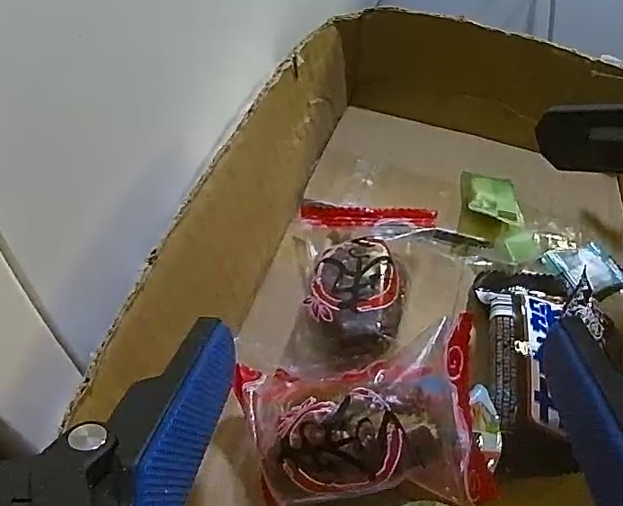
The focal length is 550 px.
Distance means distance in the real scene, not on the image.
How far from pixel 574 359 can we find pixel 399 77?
0.701 ft

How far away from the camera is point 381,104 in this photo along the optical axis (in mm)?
288

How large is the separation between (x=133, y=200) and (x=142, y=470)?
0.166 meters

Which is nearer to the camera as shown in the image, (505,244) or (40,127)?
(40,127)

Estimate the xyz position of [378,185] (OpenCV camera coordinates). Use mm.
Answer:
(31, -31, 252)

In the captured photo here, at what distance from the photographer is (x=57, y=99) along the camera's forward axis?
0.158 meters

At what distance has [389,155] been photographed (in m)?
0.267

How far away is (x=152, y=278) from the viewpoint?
0.151 meters

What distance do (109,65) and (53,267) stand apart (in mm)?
73

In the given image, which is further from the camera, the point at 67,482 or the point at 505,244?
the point at 505,244

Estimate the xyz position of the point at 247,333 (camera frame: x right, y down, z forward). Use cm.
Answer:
(-2.4, 3.0, 20.6)

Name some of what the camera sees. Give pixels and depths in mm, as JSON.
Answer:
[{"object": "cardboard box", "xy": [237, 232], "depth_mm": 196}]

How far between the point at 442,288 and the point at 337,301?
0.058 meters

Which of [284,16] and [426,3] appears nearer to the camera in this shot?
[284,16]

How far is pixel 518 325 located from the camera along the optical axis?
0.608 feet

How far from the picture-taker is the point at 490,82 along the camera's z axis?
26.0 cm

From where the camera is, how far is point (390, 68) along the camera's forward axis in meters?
0.274

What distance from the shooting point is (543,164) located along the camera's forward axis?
0.881 ft
